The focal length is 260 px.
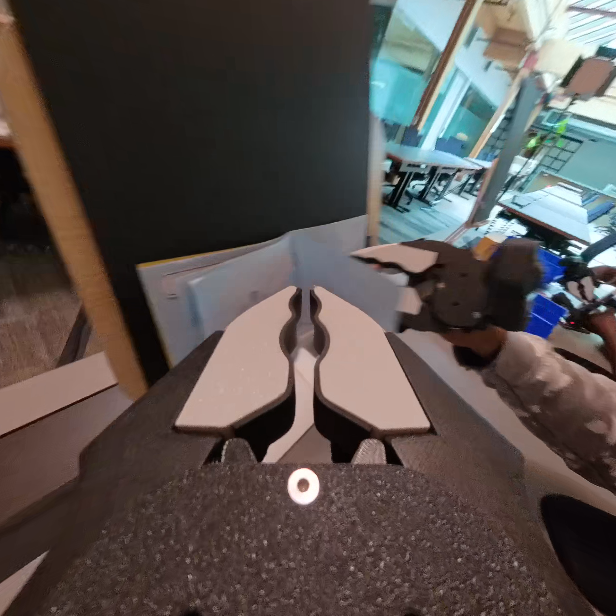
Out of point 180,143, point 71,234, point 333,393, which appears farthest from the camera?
point 180,143

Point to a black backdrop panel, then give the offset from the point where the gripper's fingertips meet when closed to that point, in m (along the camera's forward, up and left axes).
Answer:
[200,133], offset (0.016, 0.099, 0.065)

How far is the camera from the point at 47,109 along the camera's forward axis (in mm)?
112

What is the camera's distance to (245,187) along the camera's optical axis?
0.192 metres

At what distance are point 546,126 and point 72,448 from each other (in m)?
7.649

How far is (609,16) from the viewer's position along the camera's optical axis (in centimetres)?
393.5

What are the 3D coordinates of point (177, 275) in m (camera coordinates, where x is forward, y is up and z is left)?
(0.170, 0.021, 0.086)

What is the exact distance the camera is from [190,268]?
0.176 metres

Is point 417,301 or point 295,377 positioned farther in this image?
point 295,377

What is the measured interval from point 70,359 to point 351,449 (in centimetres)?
120.2

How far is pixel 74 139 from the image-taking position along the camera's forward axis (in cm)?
12.0

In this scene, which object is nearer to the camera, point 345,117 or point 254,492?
point 254,492

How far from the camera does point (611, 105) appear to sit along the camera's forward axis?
4389 mm

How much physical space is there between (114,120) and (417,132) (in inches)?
203.26

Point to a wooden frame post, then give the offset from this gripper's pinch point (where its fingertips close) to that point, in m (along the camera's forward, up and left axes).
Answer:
(50,216), offset (-0.021, 0.034, 0.121)

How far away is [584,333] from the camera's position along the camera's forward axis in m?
0.929

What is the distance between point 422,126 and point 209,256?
587.5cm

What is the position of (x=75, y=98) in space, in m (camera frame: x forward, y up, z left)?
(0.117, 0.095, 0.105)

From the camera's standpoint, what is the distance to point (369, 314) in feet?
0.653
